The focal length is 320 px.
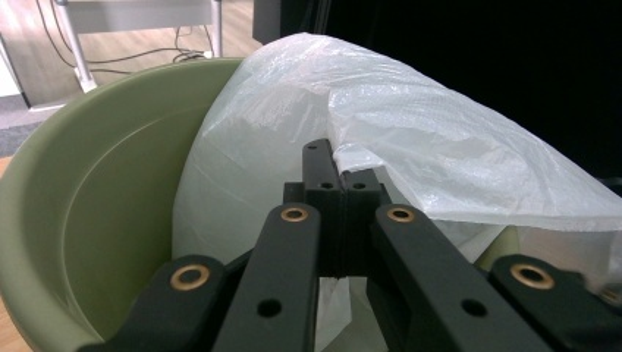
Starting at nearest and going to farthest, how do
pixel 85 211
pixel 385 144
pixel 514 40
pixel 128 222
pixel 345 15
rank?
pixel 385 144 → pixel 85 211 → pixel 128 222 → pixel 514 40 → pixel 345 15

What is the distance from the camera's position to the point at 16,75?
59.92 inches

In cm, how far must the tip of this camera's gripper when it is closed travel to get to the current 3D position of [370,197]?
2.6

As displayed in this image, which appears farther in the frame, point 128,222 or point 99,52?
point 99,52

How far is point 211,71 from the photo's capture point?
214 mm

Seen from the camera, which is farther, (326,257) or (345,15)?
(345,15)

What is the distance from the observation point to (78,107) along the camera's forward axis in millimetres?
151

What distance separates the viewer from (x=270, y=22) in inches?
73.38

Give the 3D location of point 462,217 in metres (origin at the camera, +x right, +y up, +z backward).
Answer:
(0.056, -0.015, -0.117)

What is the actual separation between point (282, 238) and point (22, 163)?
0.389ft

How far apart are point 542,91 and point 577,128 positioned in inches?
5.87

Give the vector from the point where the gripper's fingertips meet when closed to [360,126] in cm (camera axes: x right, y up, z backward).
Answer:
(1.6, 1.6, -2.7)

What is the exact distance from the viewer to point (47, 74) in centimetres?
163.1

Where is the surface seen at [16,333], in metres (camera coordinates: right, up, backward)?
(-0.230, -0.123, -0.248)

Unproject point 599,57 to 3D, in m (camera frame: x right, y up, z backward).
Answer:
(0.789, 0.323, -0.866)

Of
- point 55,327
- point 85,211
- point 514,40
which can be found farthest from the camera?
point 514,40

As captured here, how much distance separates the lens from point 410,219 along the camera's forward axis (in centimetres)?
7.3

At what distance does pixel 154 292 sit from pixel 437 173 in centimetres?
10.7

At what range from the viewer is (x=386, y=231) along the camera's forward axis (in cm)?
6.9

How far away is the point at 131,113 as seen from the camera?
0.598ft

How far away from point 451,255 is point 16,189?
0.140 metres

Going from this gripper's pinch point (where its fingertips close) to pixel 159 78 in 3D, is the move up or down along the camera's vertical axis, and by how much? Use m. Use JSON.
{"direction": "up", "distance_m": 0.054}

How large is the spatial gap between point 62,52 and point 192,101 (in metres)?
2.197

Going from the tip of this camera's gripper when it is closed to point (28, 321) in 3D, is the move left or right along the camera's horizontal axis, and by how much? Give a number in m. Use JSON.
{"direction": "left", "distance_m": 0.078}

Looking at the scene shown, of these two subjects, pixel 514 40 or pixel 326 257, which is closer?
pixel 326 257

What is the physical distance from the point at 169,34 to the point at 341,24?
139.4 centimetres

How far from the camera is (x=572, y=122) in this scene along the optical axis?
3.045ft
